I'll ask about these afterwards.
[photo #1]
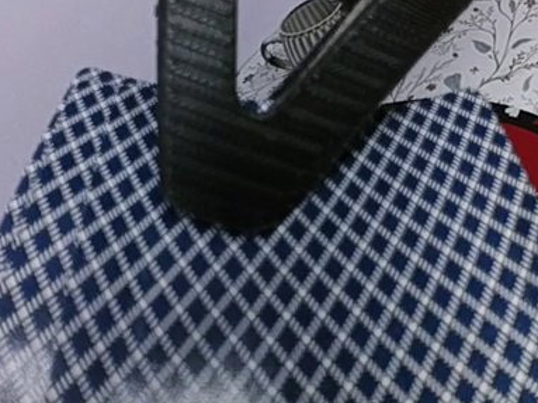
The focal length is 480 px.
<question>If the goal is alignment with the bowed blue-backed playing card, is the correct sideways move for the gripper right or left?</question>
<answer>Right</answer>
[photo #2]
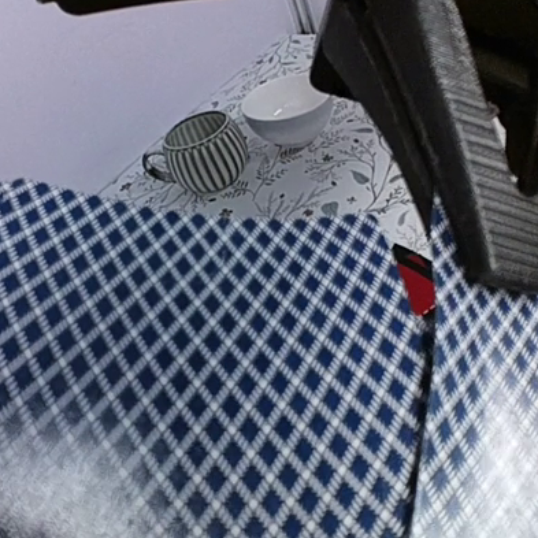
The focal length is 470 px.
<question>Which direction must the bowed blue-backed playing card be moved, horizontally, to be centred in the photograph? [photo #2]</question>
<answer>Right</answer>
